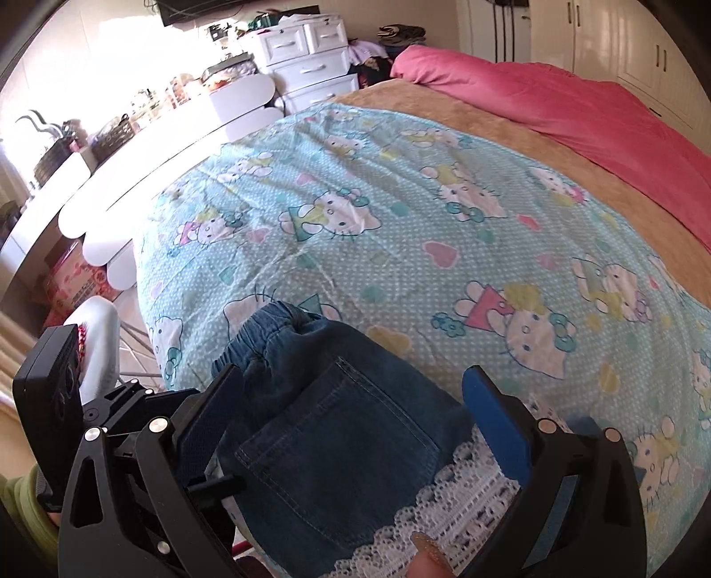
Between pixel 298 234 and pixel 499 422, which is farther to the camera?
pixel 298 234

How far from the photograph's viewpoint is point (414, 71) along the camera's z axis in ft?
1.940

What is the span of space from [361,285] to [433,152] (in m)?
0.265

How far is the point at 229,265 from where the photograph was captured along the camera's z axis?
11.66 inches

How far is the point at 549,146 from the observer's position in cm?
37.9

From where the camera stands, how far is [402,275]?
25.8cm

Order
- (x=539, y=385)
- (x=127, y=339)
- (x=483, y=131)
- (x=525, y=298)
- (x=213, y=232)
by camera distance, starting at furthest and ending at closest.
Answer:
(x=127, y=339), (x=483, y=131), (x=213, y=232), (x=525, y=298), (x=539, y=385)

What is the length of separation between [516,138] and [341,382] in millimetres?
532

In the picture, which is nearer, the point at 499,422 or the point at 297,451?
the point at 499,422

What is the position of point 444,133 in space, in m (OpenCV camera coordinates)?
(0.165, -0.286, 0.410)

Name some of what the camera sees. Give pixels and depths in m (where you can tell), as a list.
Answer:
- pants (338,449): 0.153 m
- white desk (133,151)
- pink duvet (578,98)

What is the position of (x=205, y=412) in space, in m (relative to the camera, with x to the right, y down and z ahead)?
(-0.050, 0.040, 0.076)

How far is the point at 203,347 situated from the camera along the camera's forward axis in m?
0.235

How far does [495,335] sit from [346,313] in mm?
132

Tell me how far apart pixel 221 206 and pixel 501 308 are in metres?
0.398

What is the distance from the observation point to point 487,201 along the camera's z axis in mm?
297

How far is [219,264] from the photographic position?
0.299 meters

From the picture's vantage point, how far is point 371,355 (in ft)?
0.617
